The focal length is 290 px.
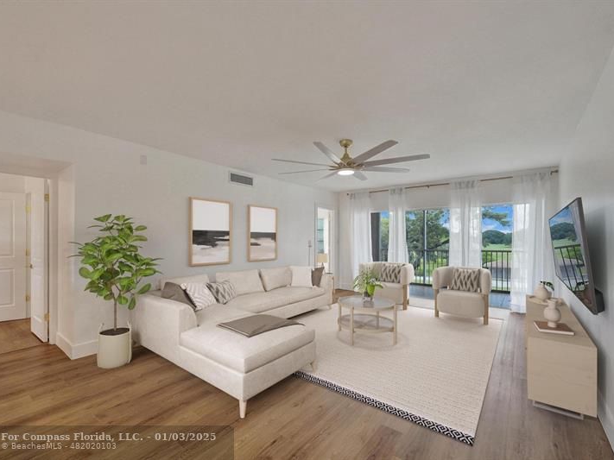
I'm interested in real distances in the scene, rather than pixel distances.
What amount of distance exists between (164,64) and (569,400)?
390 centimetres

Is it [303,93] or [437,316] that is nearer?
[303,93]

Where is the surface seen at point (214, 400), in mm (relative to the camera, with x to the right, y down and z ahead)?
(-789, 1454, 2478)

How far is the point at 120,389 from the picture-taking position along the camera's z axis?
2627mm

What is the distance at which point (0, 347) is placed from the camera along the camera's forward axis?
350 centimetres

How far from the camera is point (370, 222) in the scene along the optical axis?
24.0 feet

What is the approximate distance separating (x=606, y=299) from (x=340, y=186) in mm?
5236

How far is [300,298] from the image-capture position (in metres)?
4.87

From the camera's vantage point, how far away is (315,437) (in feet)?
6.68

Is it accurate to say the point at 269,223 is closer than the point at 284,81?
No

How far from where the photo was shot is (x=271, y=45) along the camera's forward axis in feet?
6.16

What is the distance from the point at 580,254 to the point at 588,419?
1.29 meters

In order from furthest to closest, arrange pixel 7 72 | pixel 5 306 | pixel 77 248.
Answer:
pixel 5 306, pixel 77 248, pixel 7 72

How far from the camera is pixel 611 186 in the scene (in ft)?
6.79

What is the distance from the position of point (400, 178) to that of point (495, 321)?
10.0 ft

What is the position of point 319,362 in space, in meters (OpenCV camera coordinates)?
(0.14, 1.44, 3.19)

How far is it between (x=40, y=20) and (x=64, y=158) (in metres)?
1.94

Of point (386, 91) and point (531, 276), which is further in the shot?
point (531, 276)

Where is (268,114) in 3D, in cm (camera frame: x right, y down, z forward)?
(-39, -115, 290)

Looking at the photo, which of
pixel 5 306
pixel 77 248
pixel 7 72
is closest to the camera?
pixel 7 72

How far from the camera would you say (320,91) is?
2.46 meters

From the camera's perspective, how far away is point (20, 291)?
4.67m

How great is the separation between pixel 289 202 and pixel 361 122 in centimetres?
337
